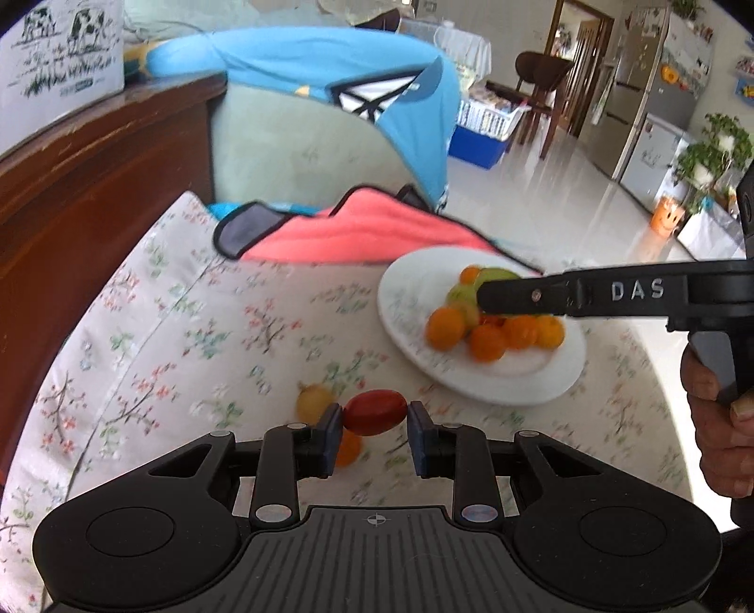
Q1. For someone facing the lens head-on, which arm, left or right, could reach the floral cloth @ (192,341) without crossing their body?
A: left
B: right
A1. B

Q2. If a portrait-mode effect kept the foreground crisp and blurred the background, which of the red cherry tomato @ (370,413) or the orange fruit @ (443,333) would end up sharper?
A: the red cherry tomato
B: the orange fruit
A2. A

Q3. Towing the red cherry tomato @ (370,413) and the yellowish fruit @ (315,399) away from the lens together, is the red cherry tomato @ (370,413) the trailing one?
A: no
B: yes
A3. B

